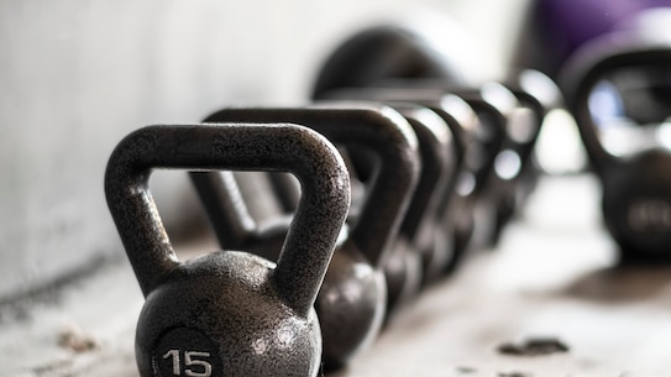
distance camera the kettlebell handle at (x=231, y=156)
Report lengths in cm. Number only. 111.3
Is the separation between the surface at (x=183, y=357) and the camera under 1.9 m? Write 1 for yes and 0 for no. 1
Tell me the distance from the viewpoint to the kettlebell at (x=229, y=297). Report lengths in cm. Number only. 111.7
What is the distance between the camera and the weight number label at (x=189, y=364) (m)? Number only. 1.115
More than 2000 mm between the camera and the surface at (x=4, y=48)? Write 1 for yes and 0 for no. 0
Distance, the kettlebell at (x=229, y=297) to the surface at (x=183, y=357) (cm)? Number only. 4.9
